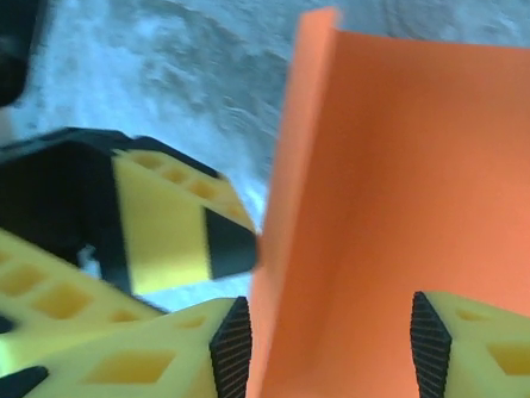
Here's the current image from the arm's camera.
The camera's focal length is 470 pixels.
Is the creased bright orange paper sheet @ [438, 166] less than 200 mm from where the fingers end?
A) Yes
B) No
A
